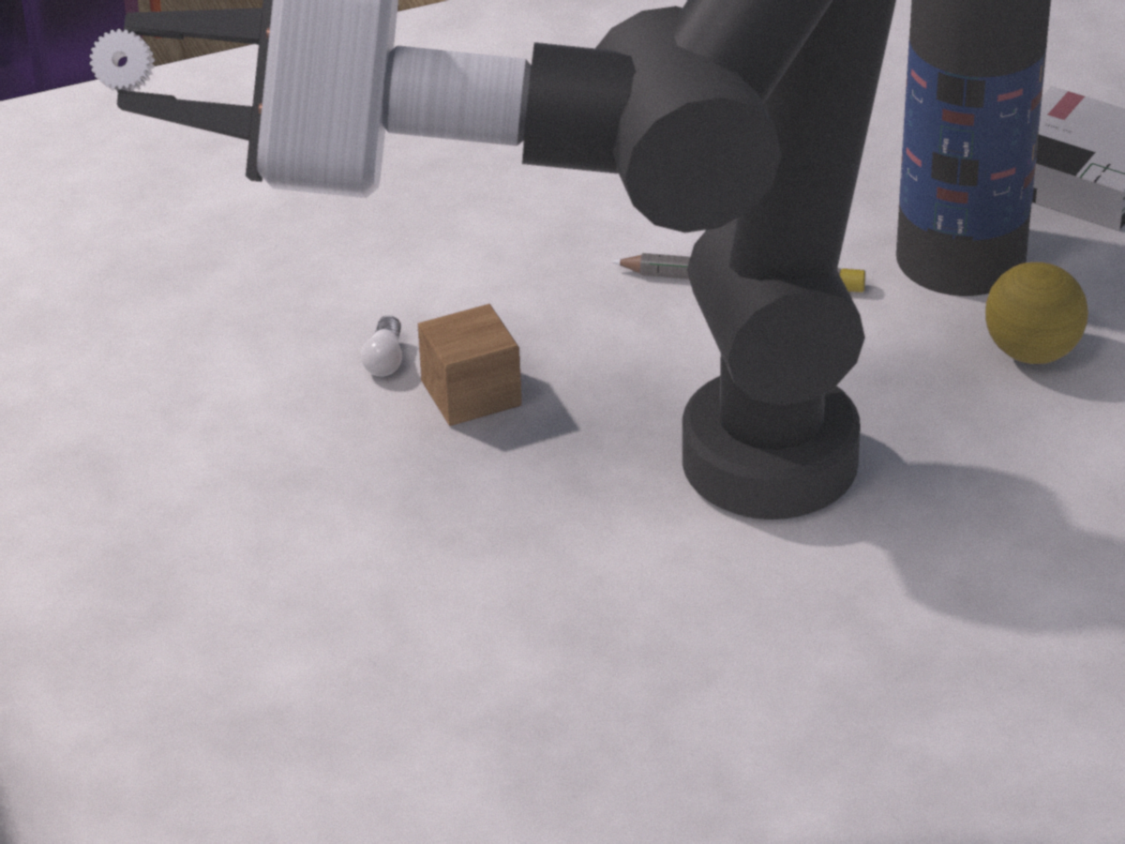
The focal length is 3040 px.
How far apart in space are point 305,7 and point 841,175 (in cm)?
29.4

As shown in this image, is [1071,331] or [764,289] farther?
[1071,331]

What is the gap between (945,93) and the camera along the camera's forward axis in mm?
1668

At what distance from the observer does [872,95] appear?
1.478 metres

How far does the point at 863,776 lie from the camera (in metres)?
1.463

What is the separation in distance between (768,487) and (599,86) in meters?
0.305

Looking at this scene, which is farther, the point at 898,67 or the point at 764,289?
the point at 898,67

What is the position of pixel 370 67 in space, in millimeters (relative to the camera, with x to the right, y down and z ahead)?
(-86, -158, 1357)

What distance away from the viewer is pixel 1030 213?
1.747m

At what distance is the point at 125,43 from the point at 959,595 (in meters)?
0.512

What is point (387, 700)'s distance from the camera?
151.0 cm

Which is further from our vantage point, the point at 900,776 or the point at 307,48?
the point at 900,776

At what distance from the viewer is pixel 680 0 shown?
6.566 feet

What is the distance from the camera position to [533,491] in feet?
5.340

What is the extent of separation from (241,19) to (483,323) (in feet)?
1.105

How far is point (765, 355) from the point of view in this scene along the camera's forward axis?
1.538 metres

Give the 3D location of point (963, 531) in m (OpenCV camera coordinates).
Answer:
(0.210, 0.057, 1.597)
